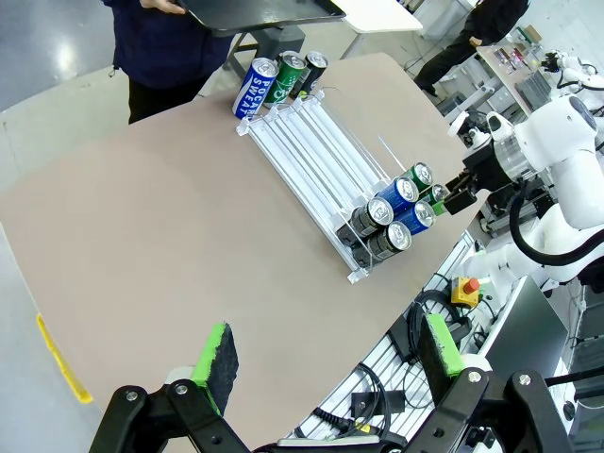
**Tell me how far into the scene the spot at (x=354, y=260) sits, measured from the camera. Roughly is fine.**
roughly 652 mm

**In terms of depth, which comes first from the camera: the spot at (x=322, y=40) or the spot at (x=131, y=270)?**
the spot at (x=131, y=270)

**ok so the spot at (x=239, y=56) and the spot at (x=153, y=48), which one is further away from the camera in this shot**
the spot at (x=239, y=56)

**What's the depth to the spot at (x=358, y=404)? Roughly is fine.**
roughly 699 mm

**What distance separates the spot at (x=407, y=265) from the camera? Roughly is fine.**
roughly 722 mm

**Distance from the spot at (x=358, y=404) to the spot at (x=131, y=270)? Roughly is fine.**
roughly 556 mm

**How much distance lies between the spot at (x=407, y=265) and the spot at (x=239, y=56), point to point? Roughly is fine.**
roughly 1820 mm

**For the log: distance between the spot at (x=153, y=48) and the spot at (x=354, y=260)? Roughly is fine.**
roughly 645 mm

